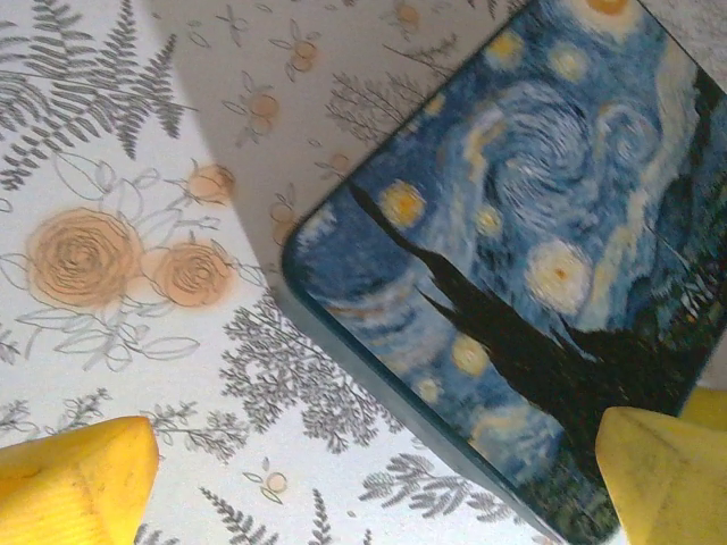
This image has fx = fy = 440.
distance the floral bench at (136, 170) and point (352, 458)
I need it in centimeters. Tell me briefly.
Straight line: 15.0 centimeters.
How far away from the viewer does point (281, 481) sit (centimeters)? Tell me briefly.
Looks like 17.6 centimeters.
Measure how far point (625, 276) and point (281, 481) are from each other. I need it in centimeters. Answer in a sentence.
The distance is about 14.8 centimeters.
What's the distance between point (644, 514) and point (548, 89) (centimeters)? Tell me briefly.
Best guess: 12.8 centimeters.
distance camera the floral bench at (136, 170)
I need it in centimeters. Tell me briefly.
Somewhere near 18.3 centimeters.
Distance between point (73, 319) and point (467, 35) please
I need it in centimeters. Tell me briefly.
Around 23.3 centimeters, point to point.
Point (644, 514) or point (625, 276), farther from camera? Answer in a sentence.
Point (625, 276) is the more distant one.
